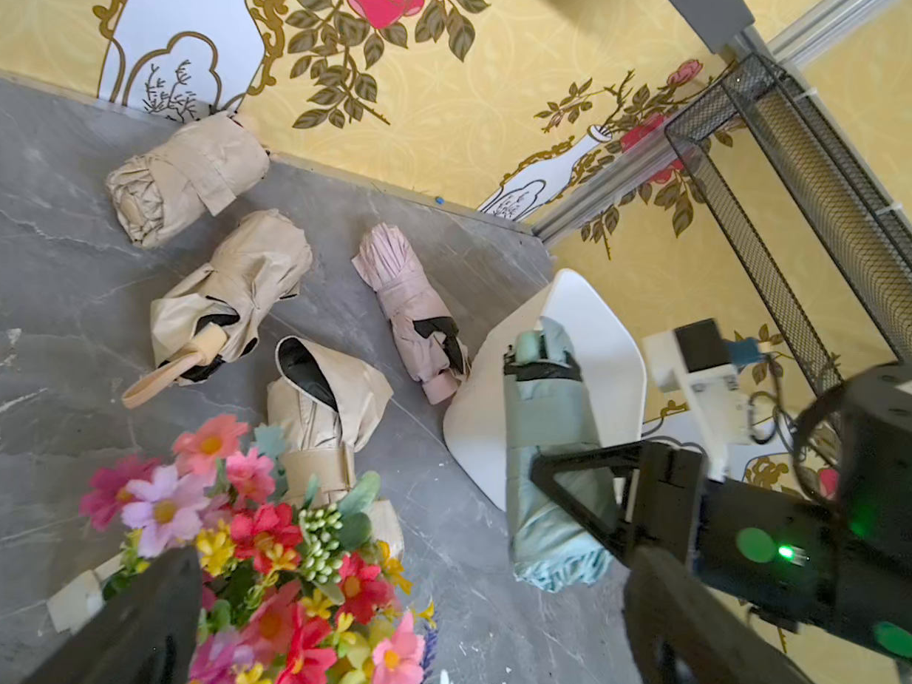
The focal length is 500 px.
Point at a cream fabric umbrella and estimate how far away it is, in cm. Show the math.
Location: (208, 314)
Opposite edges: (122, 398), (302, 232)
Span in the image = sqrt((302 - 122)^2 + (398 - 232)^2) = 245 px
Physical span ≈ 19.8 cm
Distance = focal length * physical span / span in the image = 500 * 19.8 / 245 = 40.4 cm
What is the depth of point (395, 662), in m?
0.207
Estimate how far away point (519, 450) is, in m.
0.338
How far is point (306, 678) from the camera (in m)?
0.195
